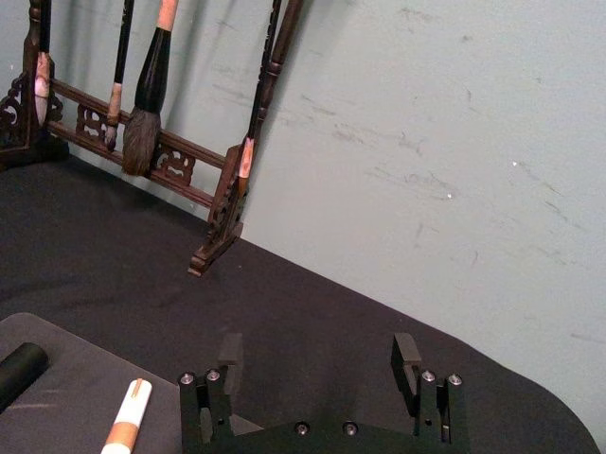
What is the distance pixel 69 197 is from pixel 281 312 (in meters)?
0.26

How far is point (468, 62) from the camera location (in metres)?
0.32

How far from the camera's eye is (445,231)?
0.38 metres

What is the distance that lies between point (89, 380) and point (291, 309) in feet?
0.59

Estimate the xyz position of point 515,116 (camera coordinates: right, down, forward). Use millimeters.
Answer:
(188, -97, 324)

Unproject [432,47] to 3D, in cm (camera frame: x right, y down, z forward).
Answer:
(11.5, -15.8, 32.5)

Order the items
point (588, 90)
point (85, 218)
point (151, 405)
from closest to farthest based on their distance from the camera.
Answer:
point (151, 405) < point (588, 90) < point (85, 218)

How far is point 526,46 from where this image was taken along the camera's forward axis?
1.000 feet

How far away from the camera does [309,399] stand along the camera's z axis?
0.28m

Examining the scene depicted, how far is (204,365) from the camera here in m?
0.28

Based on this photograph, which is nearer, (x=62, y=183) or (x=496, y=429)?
(x=496, y=429)

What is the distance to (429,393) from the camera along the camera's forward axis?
131 millimetres

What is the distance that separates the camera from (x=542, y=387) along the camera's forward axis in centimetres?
39.8

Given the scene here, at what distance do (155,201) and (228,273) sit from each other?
5.84 inches

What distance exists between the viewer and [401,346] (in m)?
0.15

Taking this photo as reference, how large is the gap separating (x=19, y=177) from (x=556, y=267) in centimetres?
56.4

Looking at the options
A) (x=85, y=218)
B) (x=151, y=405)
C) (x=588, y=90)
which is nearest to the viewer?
(x=151, y=405)

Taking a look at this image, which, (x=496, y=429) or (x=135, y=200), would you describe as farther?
(x=135, y=200)

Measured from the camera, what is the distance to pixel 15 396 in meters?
0.21

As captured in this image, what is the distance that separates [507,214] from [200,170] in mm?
326

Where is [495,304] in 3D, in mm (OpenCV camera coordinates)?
(204, 81, 389)

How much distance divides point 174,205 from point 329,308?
0.23 meters

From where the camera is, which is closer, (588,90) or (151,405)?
(151,405)
